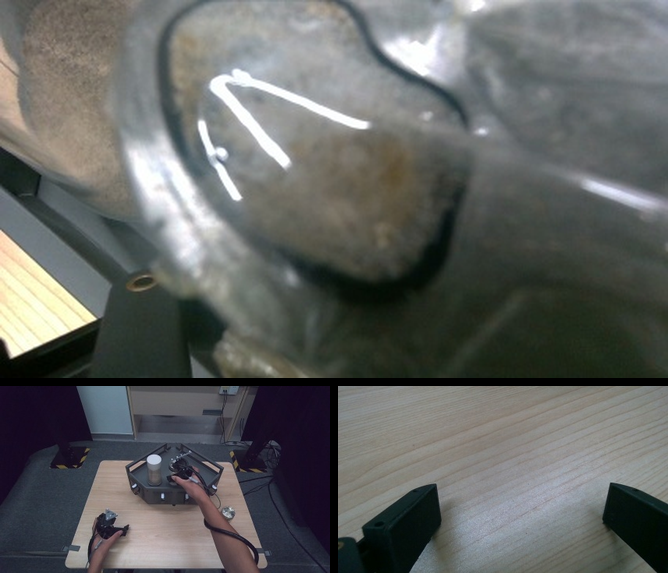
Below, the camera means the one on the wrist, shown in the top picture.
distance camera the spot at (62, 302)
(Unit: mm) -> 230 mm
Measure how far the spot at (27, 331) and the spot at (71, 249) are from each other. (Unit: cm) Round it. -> 19 cm
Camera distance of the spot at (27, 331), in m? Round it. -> 0.22 m
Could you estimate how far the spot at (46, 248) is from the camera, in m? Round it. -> 0.12 m
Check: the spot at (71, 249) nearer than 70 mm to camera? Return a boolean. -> false
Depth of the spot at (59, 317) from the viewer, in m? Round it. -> 0.23 m
